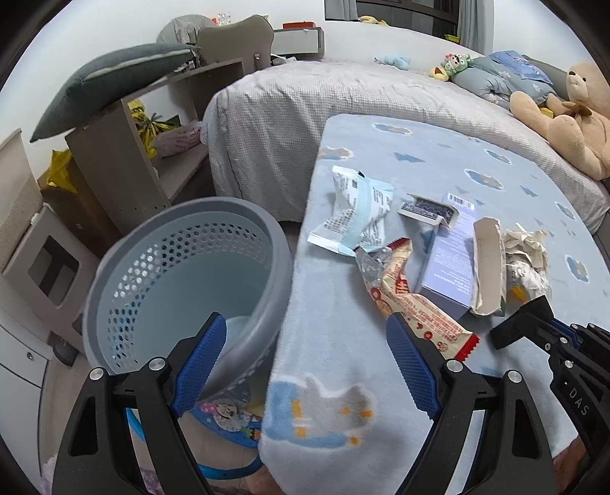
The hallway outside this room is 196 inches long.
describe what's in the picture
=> Gripper jaws with blue pads are in front of a table with a light blue cloth holding empty-looking wrappers and boxes, next to a grey basket, with a bed and a teddy bear behind.
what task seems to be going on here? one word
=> Tidying
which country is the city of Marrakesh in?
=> Marrakesh is in Morocco.
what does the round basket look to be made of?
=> It looks like it's made of grey plastic.
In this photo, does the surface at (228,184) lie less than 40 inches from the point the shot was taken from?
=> Yes
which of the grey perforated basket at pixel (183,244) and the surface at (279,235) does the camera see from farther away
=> The grey perforated basket at pixel (183,244)
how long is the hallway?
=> 196 inches
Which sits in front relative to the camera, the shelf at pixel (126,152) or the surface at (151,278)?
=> The surface at (151,278)
